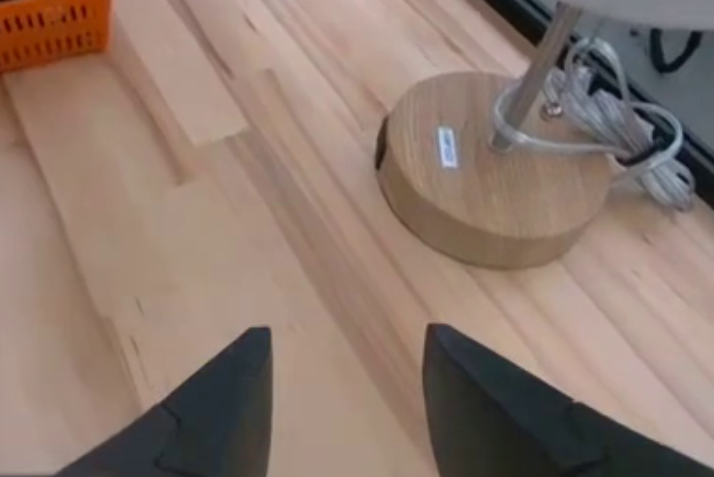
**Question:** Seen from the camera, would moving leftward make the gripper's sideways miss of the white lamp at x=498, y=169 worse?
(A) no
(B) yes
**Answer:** B

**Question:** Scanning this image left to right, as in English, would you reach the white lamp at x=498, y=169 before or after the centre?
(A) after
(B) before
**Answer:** A

